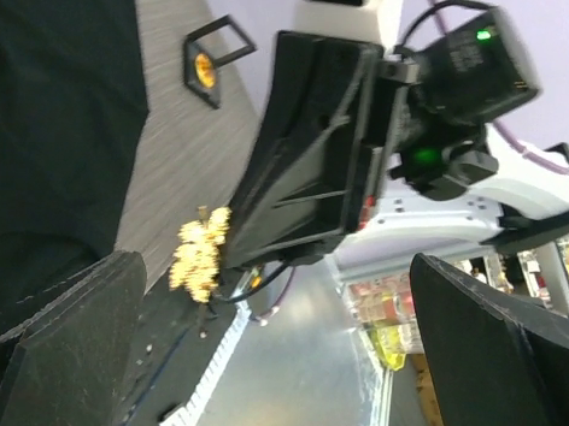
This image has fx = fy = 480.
Is the spot at x=429, y=351 located more distant from the camera compared to the brooch near x=198, y=255?
no
Does the spot at x=528, y=247 lie beyond 1300 millimeters of the camera?
no
Which is nearer in depth, the spot at x=240, y=80 or the spot at x=459, y=166?
spot at x=459, y=166
Tell me how far it is between the brooch near x=198, y=255 and the spot at x=197, y=166. I need it in mm.
384
closer to camera: the spot at x=117, y=153 or the spot at x=197, y=166?
spot at x=117, y=153
Say the depth of the spot at x=125, y=45. I need it in mm.
493
